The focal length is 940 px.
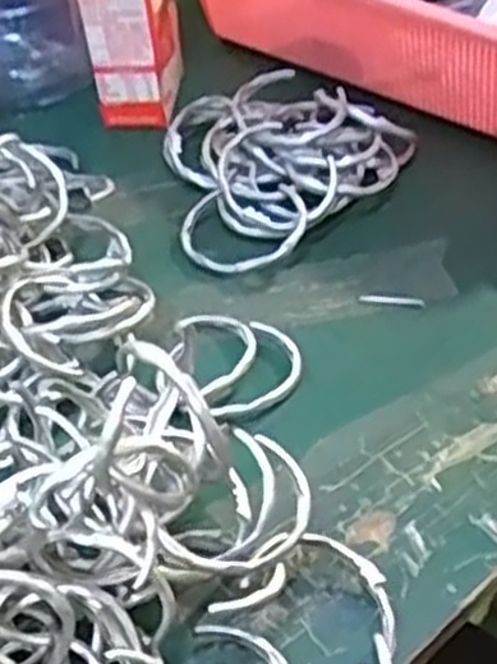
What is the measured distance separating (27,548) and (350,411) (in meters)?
0.17

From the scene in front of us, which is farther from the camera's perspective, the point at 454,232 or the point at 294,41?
the point at 294,41

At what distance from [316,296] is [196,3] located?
0.838 feet

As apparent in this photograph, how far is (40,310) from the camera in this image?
46.1cm

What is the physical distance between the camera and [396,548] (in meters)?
0.37

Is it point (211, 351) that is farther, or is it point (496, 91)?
point (496, 91)

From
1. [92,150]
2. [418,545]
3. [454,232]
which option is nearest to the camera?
[418,545]

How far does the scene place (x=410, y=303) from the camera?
47.1 centimetres

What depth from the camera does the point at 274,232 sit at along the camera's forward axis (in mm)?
499

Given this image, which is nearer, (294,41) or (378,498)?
(378,498)

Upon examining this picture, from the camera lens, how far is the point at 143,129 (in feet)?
1.93

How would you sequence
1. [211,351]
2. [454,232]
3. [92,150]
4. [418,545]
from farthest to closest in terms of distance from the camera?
[92,150]
[454,232]
[211,351]
[418,545]

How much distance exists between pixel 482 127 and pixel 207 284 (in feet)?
0.62

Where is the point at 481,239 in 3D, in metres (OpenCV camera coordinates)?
(0.123, -0.048, 0.506)

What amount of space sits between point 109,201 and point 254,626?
0.896 feet

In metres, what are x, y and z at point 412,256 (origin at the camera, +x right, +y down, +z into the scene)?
(0.085, -0.038, 0.494)

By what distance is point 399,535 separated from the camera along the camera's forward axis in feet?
1.23

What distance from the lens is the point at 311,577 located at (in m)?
0.36

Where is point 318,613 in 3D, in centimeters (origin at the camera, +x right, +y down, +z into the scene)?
(2.7, 10.8, 35.1)

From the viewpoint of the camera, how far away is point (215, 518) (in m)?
0.39

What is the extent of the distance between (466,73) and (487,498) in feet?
0.83

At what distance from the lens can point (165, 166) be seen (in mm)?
567

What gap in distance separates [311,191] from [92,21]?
0.521 feet
